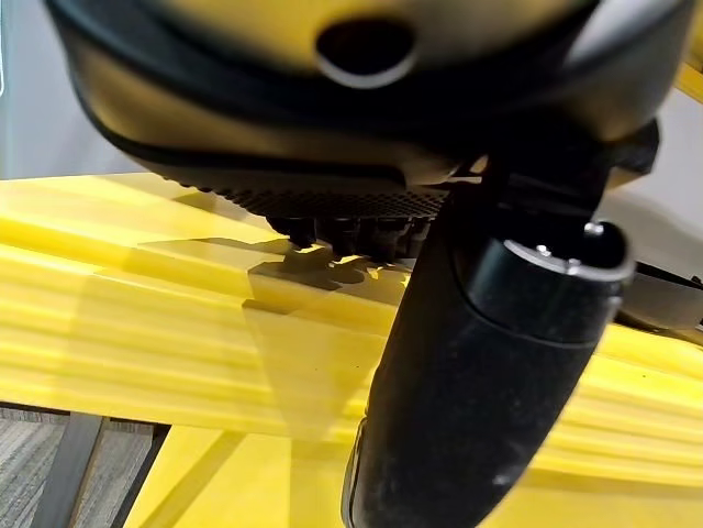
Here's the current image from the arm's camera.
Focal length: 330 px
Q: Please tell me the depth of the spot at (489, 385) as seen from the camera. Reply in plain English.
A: Roughly 0.06 m from the viewpoint.
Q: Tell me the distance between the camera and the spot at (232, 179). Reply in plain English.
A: About 0.06 m.
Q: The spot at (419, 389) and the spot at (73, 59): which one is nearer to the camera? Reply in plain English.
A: The spot at (73, 59), I think.
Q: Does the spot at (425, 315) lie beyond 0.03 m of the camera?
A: Yes.
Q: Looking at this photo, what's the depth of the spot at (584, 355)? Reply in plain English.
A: It's roughly 0.06 m from the lens.
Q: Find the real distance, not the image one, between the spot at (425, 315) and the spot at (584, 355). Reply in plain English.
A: Straight line: 0.03 m.
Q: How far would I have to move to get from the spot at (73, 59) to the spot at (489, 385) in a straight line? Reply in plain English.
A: About 0.08 m, straight-line.
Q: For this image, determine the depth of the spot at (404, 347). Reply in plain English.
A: Depth: 0.07 m.
